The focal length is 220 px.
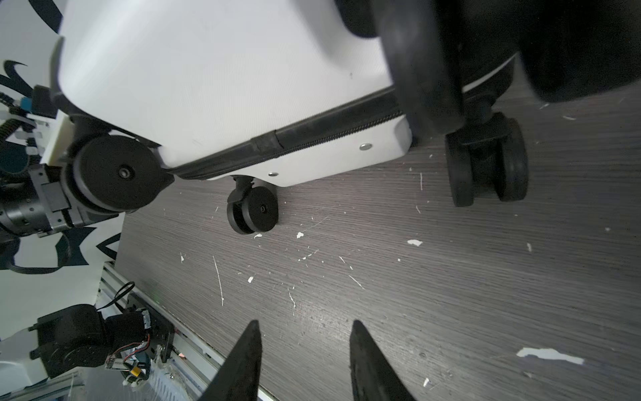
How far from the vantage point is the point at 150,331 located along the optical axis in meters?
0.441

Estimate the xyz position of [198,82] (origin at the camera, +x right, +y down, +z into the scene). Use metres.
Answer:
(-0.057, -0.057, 0.115)

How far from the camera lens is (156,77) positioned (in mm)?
113

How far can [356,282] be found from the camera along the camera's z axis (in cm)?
24.8

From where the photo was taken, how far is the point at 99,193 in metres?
0.189

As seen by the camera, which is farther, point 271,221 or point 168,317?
point 168,317

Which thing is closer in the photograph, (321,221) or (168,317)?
(321,221)

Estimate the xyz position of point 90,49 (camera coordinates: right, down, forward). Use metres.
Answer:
(-0.102, -0.067, 0.105)

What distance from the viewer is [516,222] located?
7.08 inches

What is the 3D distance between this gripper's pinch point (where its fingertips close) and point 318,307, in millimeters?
190

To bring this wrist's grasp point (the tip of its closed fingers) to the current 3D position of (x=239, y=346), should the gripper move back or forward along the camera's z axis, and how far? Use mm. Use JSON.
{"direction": "back", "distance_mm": 18}

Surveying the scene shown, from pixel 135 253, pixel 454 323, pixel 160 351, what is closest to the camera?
pixel 454 323

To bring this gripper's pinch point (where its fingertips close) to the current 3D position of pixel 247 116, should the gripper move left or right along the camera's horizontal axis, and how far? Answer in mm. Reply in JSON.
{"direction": "left", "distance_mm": 37}

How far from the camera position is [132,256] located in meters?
0.591

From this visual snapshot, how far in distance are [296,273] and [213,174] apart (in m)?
0.159

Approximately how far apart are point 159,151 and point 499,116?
0.253m

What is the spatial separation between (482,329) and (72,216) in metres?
0.398

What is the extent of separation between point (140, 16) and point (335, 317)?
0.274 metres

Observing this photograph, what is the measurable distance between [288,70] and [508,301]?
224mm

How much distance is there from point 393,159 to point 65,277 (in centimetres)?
82.8

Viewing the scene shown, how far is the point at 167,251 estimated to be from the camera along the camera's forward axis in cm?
49.3

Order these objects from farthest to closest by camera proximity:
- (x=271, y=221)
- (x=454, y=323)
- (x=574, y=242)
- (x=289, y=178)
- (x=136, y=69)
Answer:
(x=271, y=221) > (x=289, y=178) > (x=454, y=323) > (x=574, y=242) > (x=136, y=69)

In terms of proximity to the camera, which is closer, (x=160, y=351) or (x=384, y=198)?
(x=384, y=198)

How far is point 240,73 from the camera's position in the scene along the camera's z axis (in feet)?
0.357

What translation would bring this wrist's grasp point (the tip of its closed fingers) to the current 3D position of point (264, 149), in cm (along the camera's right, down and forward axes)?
(-3.0, -8.4, 6.4)

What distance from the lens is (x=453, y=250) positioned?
20.1 cm

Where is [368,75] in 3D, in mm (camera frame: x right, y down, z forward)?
(28, -57, 108)
